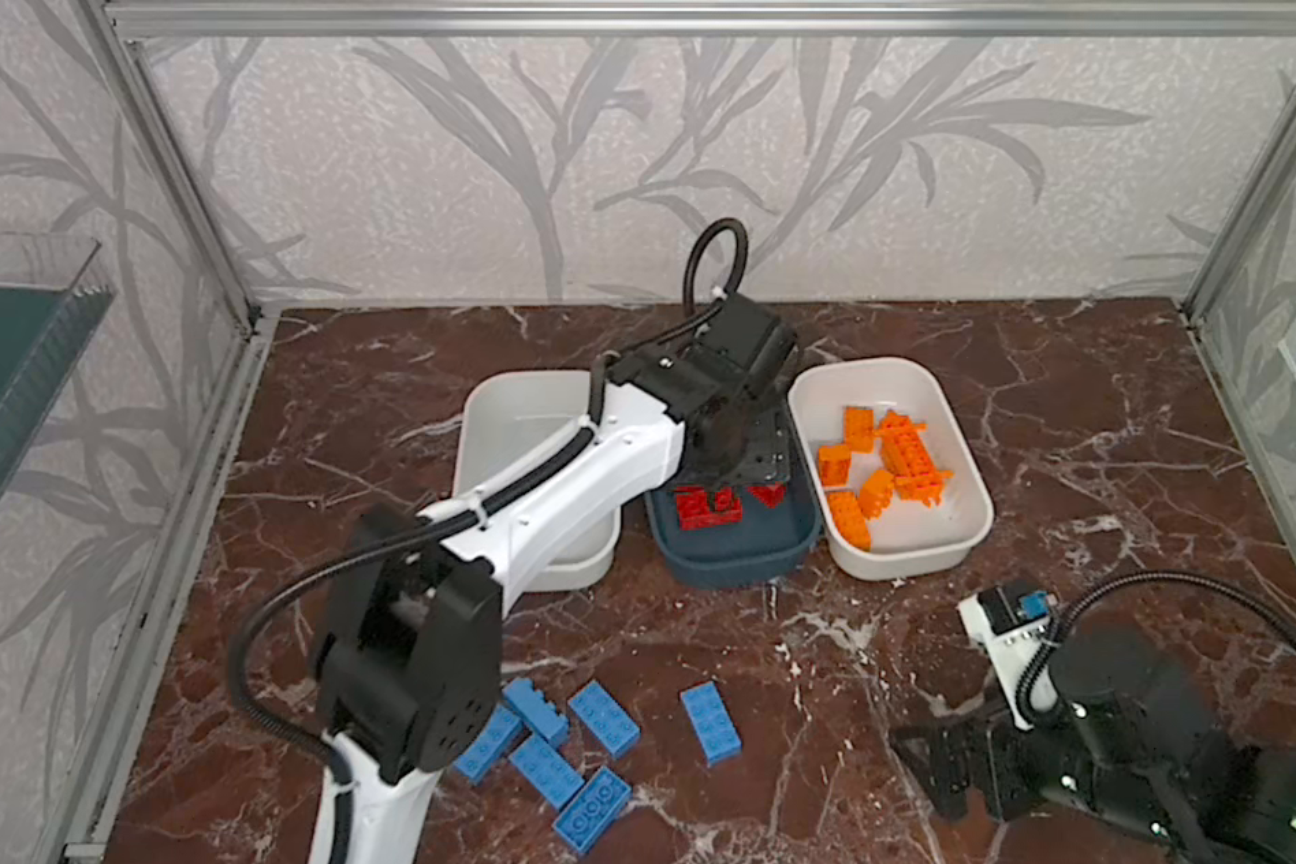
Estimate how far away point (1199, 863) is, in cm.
52.7
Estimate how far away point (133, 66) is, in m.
0.986
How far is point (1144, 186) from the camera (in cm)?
115.0
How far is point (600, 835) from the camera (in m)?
0.833
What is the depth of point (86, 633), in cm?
96.3
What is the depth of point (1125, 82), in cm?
105.0
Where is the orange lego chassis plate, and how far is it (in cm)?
(908, 458), 103.5 cm
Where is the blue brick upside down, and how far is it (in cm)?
(587, 816), 83.5 cm
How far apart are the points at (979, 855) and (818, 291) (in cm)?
67.5
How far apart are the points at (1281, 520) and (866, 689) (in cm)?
52.3
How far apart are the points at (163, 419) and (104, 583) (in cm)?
20.0
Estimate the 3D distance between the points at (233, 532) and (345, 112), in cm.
45.5
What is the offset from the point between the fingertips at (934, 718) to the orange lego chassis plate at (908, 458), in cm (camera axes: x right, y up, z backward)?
4.5, 17.6, -28.4
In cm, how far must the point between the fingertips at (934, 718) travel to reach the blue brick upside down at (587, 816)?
30.0
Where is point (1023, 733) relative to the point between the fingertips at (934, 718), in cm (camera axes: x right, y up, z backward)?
3.4, 2.1, 9.6
